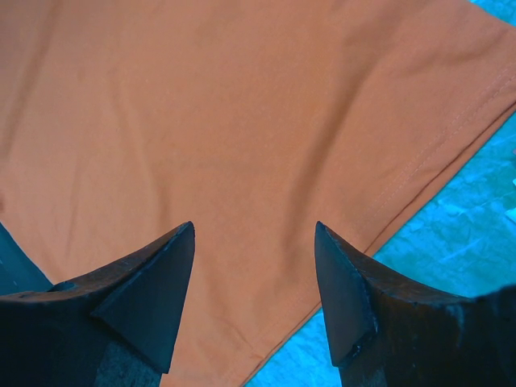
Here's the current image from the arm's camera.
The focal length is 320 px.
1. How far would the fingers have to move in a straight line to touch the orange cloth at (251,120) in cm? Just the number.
13.4
